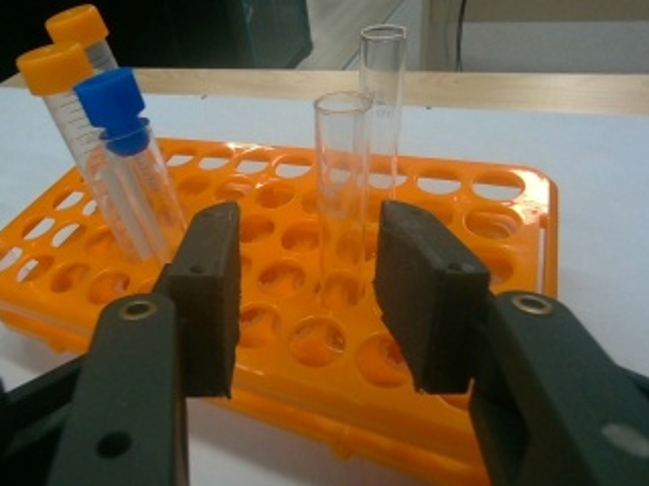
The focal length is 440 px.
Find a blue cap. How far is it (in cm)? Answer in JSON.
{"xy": [108, 92], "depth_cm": 11.2}
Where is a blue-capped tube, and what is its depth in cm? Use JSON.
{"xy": [126, 152], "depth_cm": 12.2}
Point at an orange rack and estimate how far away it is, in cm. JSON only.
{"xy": [321, 377], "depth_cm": 13.2}
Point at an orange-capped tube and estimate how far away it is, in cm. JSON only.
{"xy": [76, 25], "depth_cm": 16.9}
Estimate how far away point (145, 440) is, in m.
0.048
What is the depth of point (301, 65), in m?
2.017
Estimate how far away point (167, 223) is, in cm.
14.0
